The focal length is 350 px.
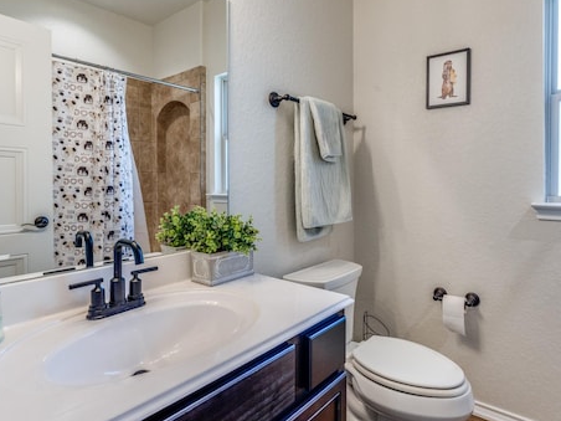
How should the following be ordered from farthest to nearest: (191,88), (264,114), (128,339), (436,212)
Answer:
(436,212)
(264,114)
(191,88)
(128,339)

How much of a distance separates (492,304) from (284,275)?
0.98 m

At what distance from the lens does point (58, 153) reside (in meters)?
0.95

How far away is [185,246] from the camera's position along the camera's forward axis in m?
1.20

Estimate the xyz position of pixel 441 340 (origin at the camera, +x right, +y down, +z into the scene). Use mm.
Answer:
(825, 661, 1757)

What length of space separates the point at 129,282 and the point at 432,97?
1.57 metres

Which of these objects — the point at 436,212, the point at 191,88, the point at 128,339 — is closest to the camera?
the point at 128,339

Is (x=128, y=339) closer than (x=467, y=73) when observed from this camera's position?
Yes

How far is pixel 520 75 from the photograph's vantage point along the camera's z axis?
1426 mm

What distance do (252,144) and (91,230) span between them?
0.66 meters

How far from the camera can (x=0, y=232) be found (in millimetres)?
877

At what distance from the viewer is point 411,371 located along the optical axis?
1253 mm

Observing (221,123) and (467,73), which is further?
(467,73)

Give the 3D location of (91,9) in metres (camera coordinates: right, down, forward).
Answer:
(-0.55, -0.59, 1.01)

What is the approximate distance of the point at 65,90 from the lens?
3.13 feet

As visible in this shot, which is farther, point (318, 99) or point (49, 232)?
point (318, 99)

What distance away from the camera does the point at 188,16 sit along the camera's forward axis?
3.93 ft

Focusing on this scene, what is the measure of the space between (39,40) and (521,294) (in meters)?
1.98

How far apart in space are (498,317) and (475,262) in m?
0.26

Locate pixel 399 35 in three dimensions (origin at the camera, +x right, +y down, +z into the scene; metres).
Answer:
(0.64, -0.94, 1.76)

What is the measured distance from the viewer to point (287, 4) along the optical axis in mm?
1534

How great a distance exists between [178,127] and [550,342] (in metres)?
1.77

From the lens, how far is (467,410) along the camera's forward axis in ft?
3.85
